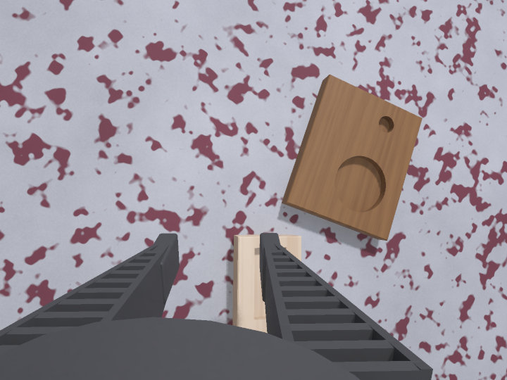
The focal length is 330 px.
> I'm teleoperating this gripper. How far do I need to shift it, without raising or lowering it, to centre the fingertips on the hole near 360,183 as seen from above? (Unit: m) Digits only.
0.087
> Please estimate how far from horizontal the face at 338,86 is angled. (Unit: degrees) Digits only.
0
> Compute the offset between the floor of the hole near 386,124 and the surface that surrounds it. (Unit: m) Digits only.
0.004
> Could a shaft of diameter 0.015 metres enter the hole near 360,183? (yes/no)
Yes.
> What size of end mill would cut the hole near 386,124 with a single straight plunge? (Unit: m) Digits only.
0.010
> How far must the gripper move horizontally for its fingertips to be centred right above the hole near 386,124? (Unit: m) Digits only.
0.118
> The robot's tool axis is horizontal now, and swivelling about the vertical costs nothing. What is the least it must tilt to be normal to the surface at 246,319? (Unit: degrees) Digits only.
90
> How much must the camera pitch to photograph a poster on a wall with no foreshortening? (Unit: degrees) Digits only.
77
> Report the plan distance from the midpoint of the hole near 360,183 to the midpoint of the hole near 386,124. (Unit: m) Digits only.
0.038
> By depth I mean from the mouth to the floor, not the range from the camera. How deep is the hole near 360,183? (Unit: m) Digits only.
0.004
